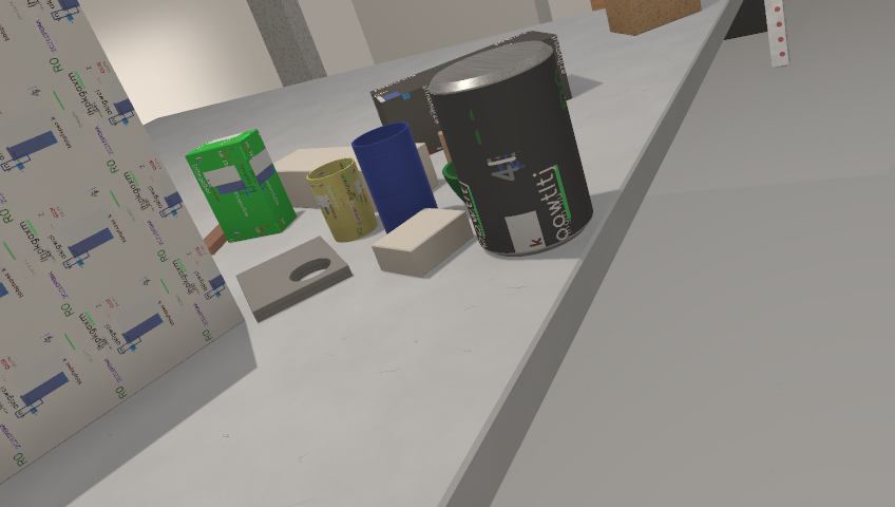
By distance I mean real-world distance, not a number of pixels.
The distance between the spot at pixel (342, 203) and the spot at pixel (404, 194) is 59 millimetres.
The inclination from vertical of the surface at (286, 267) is 90 degrees.
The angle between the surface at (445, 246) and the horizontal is 90 degrees.
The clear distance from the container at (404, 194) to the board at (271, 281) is 39 millimetres.
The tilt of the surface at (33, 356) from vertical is 0 degrees.
